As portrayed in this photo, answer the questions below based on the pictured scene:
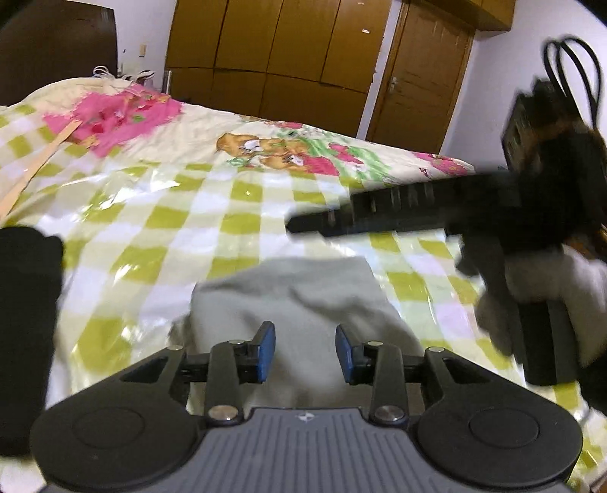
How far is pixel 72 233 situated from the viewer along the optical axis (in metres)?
0.28

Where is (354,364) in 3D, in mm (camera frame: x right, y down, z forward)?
(18, 37, 98)

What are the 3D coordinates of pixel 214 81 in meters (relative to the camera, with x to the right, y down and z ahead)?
(-0.704, -1.422, 1.815)

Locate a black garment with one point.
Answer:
(27,322)

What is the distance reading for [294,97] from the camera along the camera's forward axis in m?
1.98

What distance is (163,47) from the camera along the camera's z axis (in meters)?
1.52

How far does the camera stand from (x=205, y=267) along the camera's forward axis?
304 millimetres

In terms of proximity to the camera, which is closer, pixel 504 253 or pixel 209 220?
pixel 504 253

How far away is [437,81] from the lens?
93.40 inches

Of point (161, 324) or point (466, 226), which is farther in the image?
point (161, 324)

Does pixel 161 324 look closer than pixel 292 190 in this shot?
Yes

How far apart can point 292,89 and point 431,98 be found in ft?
5.39

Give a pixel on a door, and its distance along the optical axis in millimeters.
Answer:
[417,72], 2310 millimeters

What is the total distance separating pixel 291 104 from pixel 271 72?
31.8cm

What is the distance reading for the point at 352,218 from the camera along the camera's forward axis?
137 mm

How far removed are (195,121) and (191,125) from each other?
69 millimetres

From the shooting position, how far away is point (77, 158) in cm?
42.5

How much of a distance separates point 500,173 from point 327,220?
92mm

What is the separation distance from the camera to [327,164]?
2.243ft
